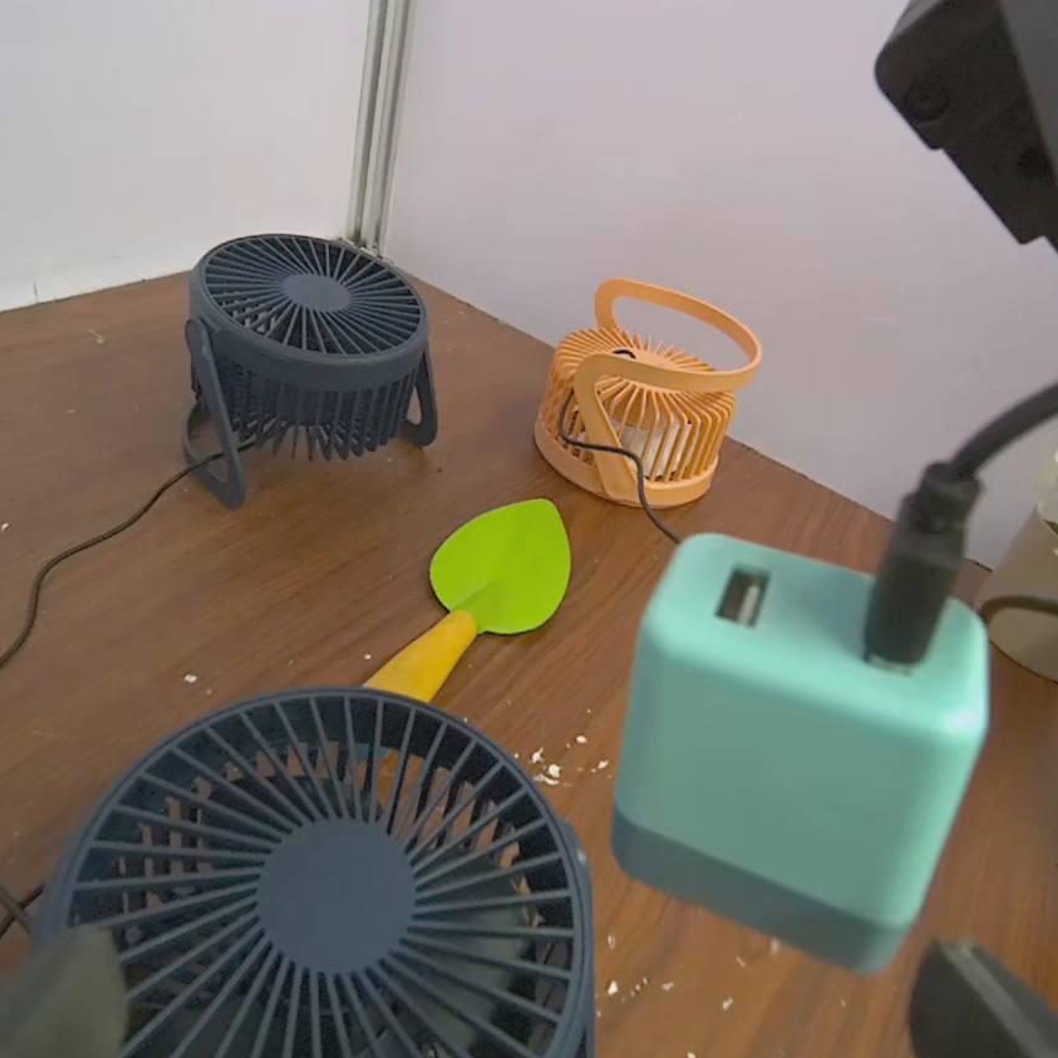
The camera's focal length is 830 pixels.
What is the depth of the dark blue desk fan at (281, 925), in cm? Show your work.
True size ~ 12.3 cm
Endpoints: (40, 925), (593, 925)
Apparent size = 593 - 40 = 553 px
Distance from the camera = focal length * true size / apparent size = 830 * 12.3 / 553 = 18.5 cm
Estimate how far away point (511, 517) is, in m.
0.476
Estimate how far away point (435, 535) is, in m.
0.469
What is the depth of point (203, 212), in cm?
69.8
